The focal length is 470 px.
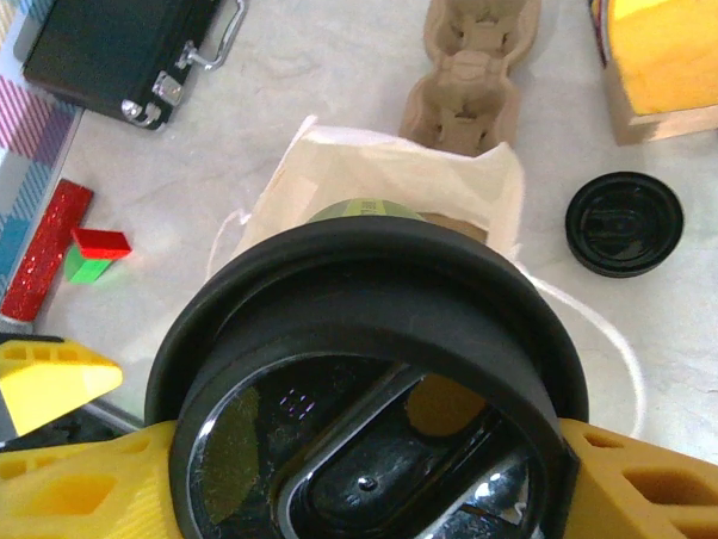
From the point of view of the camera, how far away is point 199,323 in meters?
0.08

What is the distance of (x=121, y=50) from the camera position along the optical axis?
21.95 inches

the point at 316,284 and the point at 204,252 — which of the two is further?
the point at 204,252

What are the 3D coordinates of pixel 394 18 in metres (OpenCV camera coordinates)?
(0.041, -0.291, 0.541)

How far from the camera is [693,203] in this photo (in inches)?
16.76

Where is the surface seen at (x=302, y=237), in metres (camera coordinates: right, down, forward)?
(-0.009, -0.005, 0.079)

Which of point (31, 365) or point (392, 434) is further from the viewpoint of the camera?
point (31, 365)

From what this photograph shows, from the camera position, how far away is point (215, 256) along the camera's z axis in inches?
21.84

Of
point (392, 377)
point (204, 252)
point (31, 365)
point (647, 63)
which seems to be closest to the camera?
point (392, 377)

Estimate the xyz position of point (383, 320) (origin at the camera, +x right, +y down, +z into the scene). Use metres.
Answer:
(0.003, 0.007, 0.067)

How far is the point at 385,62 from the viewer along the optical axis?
535mm

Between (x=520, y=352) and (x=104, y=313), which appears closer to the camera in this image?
(x=520, y=352)

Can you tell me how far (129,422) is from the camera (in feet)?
1.79

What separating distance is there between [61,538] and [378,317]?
0.156 feet

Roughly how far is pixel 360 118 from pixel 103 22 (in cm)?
34.6

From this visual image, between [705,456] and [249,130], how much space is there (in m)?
0.57

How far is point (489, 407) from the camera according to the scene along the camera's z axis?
77 mm

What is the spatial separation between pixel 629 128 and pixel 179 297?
50.5 centimetres

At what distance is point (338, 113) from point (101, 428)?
458 millimetres

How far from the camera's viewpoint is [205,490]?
7.8 centimetres

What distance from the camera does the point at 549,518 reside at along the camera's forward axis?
0.259 ft

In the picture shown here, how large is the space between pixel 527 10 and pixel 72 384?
18.98 inches

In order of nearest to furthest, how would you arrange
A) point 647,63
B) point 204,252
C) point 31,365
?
point 31,365
point 647,63
point 204,252
